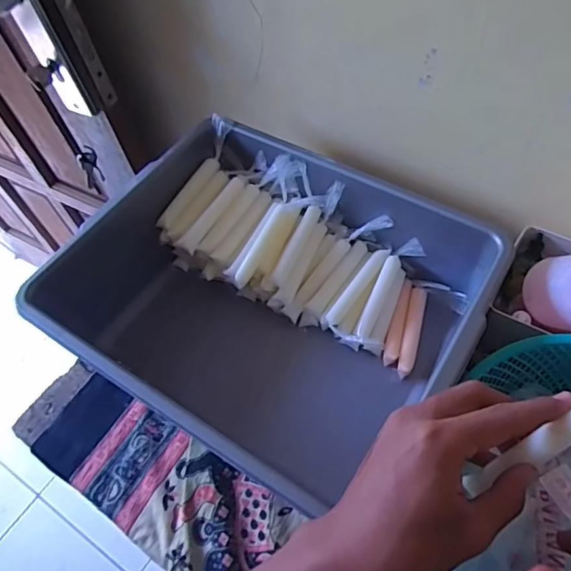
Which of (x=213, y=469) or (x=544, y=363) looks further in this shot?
(x=213, y=469)

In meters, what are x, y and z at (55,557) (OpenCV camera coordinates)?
(-0.467, 0.558, 1.139)

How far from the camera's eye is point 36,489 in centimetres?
120.5

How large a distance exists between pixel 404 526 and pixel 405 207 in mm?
339

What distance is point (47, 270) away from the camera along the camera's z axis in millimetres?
514

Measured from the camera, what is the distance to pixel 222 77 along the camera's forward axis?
2.114ft

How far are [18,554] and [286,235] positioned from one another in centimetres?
100.3

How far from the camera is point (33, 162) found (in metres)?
0.94

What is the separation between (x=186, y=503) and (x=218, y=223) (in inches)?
11.26

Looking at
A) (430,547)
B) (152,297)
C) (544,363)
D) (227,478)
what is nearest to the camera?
(430,547)

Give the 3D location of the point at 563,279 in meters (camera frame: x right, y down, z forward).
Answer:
(0.249, -0.006, 0.436)

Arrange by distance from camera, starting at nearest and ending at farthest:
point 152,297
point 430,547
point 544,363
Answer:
1. point 430,547
2. point 544,363
3. point 152,297

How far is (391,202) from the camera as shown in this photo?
0.54 m

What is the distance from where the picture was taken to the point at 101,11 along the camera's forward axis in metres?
0.61

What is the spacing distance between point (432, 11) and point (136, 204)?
35.5 centimetres

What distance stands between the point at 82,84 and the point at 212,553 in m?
0.55

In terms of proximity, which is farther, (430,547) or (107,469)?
(107,469)

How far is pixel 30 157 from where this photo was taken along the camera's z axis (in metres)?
0.93

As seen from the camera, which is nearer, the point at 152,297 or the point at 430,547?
the point at 430,547

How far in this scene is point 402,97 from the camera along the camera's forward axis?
50.0cm

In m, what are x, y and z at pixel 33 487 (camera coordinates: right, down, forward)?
(-0.544, 0.438, 1.207)

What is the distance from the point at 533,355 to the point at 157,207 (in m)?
0.42

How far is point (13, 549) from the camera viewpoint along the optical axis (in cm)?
115.7
